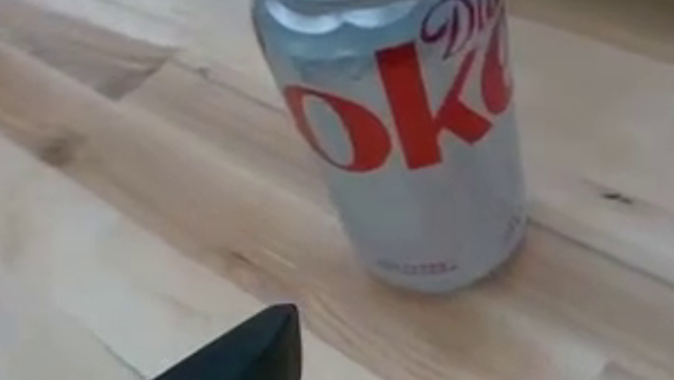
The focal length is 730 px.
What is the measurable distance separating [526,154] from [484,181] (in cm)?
8.1

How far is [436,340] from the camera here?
0.244 meters

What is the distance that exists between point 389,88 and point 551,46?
16.7 cm

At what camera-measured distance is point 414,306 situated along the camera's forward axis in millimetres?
256

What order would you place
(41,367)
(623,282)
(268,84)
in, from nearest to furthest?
(623,282) → (41,367) → (268,84)

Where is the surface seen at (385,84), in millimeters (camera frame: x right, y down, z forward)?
(13, -26, 182)

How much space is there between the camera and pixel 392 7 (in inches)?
6.89

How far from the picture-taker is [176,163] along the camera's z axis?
34.3 centimetres

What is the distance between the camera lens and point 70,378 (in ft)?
0.925

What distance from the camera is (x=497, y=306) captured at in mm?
245

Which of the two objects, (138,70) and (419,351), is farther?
(138,70)

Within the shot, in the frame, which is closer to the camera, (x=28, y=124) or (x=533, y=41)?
(x=533, y=41)

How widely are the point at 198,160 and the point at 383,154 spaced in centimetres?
15.9

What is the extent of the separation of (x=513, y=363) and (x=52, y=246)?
205 millimetres

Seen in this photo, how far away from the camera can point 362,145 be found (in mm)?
199

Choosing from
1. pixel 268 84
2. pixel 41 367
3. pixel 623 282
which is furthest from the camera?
pixel 268 84

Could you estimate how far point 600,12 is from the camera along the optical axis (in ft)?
1.067

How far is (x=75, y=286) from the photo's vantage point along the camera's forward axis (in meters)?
0.313

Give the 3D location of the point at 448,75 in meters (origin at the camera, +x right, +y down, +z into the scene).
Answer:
(0.029, -0.029, 0.183)

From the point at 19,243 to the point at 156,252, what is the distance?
0.068 m

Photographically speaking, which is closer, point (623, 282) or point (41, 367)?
point (623, 282)

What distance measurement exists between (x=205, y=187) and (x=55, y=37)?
172mm

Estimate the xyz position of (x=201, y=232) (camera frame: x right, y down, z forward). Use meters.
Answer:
(-0.053, 0.018, 0.311)
